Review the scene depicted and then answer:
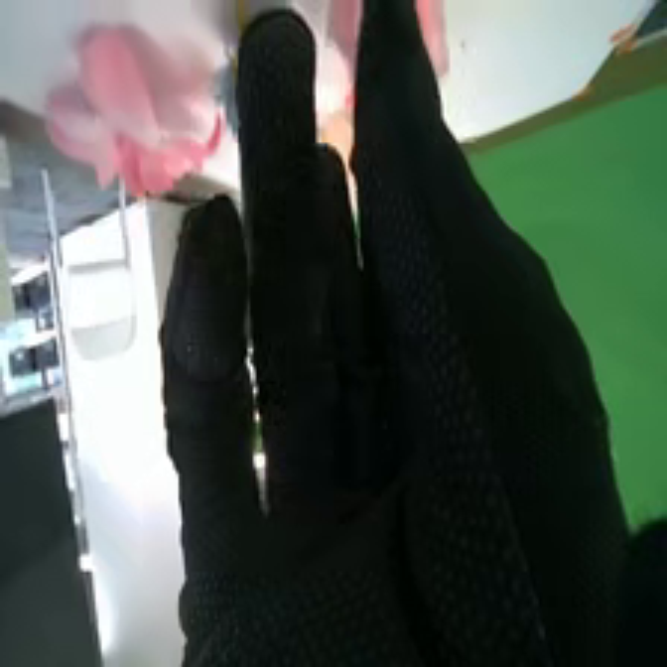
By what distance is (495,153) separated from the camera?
0.419 metres

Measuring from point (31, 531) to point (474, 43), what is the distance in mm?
769

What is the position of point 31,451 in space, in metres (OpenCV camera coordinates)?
(-0.538, 0.119, 0.588)

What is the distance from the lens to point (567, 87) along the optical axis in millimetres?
279

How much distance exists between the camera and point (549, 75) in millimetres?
249

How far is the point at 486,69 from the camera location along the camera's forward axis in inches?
8.62

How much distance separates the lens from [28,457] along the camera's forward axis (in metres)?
0.582

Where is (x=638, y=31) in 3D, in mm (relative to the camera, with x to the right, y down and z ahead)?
(203, -113, 225)

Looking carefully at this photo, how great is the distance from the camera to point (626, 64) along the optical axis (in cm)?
26.9

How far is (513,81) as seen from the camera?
0.242 meters

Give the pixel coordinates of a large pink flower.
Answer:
(141, 105)

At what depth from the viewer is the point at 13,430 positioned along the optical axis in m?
0.571
